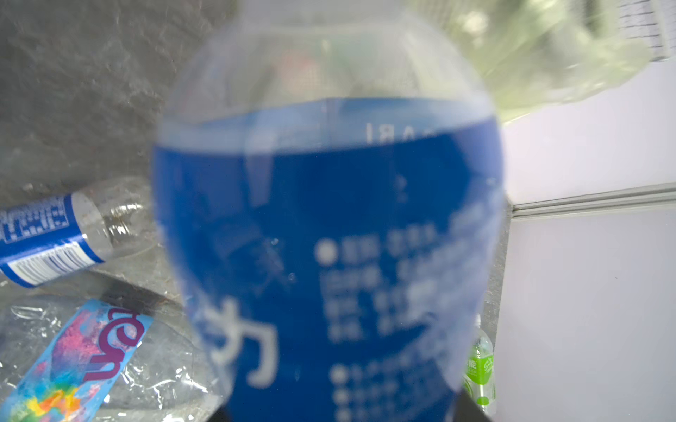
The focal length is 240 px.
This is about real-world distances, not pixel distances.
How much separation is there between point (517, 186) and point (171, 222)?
2.741ft

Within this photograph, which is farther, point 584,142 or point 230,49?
point 584,142

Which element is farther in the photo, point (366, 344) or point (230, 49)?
point (230, 49)

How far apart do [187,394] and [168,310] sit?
0.266 ft

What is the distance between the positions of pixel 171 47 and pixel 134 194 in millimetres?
166

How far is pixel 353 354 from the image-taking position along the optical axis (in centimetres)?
7.6

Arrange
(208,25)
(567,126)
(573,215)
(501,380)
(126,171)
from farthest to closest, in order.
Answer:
1. (573,215)
2. (501,380)
3. (567,126)
4. (208,25)
5. (126,171)

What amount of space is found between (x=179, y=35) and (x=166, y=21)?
0.67 inches

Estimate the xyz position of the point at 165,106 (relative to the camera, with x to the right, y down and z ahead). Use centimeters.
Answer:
(-19.6, -10.5, 26.4)

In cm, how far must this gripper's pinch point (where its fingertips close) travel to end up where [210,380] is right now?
24.2

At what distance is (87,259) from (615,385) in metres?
0.826

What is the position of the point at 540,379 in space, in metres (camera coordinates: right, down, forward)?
(0.450, 0.367, 0.539)

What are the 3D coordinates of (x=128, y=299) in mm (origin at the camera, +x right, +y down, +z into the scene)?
(-203, 81, 225)

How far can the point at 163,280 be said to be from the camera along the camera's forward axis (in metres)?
0.241

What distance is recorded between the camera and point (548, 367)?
54.0 centimetres

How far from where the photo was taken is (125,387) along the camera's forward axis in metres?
0.215

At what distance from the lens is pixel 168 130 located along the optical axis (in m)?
0.262

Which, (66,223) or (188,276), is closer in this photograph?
(66,223)

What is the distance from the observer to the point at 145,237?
9.38 inches

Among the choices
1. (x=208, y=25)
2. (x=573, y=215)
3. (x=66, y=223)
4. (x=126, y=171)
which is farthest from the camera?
(x=573, y=215)

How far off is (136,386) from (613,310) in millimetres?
827

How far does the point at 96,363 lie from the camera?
0.175 metres

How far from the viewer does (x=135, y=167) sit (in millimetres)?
242

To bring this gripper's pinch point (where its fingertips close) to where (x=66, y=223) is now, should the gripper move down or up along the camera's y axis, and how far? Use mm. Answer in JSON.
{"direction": "up", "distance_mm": 40}

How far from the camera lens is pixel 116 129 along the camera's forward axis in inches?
9.36

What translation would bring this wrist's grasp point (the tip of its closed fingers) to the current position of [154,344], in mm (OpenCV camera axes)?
(-182, 73, 136)

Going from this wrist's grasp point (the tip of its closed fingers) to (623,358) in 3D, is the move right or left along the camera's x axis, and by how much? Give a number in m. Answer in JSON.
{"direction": "right", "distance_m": 0.555}
